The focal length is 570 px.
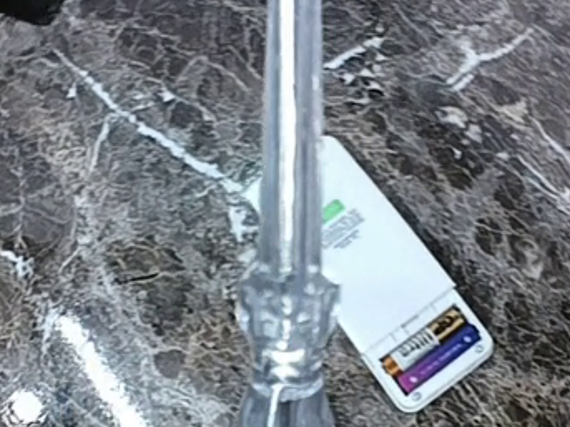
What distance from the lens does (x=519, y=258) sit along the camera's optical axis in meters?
0.268

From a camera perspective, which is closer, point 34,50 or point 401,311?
point 401,311

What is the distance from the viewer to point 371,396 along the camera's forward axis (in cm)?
25.9

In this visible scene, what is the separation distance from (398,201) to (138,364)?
159 mm

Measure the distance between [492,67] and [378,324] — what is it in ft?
0.542

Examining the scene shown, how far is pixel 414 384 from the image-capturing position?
0.244 meters

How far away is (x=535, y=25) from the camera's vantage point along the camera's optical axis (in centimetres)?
31.3

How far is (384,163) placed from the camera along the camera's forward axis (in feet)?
0.978

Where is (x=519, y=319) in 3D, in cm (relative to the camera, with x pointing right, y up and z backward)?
(11.4, -5.0, -25.8)

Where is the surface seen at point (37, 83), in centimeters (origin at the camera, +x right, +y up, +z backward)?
(-17.1, 9.3, -36.5)

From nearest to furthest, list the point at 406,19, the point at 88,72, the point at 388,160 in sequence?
1. the point at 388,160
2. the point at 406,19
3. the point at 88,72

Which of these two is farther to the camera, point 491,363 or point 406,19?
point 406,19

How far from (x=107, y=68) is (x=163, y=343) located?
18.5 centimetres

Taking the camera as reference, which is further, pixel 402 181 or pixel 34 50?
pixel 34 50

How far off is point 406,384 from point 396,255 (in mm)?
60

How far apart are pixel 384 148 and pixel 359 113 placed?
26 mm

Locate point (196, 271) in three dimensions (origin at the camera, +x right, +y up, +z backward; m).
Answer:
(-0.046, -0.030, -0.296)

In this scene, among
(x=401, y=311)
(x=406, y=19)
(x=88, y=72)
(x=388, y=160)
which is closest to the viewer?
(x=401, y=311)

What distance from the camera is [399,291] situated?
256 millimetres

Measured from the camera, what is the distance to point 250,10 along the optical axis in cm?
35.0

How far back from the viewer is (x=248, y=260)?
29.3cm

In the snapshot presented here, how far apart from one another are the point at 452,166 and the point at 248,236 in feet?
0.373

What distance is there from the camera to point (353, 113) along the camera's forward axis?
31.2cm
